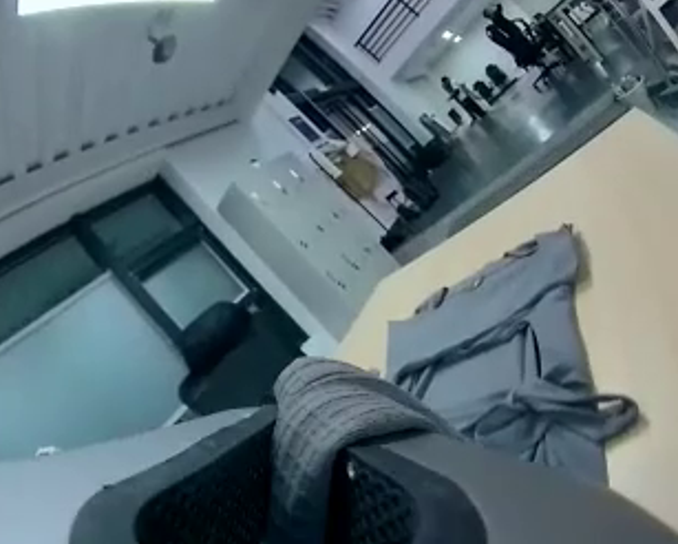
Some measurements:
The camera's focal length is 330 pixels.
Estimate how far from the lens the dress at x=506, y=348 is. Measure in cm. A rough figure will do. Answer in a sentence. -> The dress at x=506, y=348 has a depth from the camera of 47 cm.
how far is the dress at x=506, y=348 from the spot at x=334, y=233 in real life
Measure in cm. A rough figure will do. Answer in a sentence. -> From the spot at x=334, y=233 to the dress at x=506, y=348 it is 248 cm.
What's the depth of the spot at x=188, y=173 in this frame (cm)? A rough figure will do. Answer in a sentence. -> The camera sees the spot at x=188, y=173 at a depth of 278 cm.
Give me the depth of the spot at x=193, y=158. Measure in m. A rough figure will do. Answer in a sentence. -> Seen from the camera, the spot at x=193, y=158 lies at a depth of 2.89 m.
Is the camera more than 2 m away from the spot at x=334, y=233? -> Yes.
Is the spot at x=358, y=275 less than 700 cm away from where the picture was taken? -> Yes.
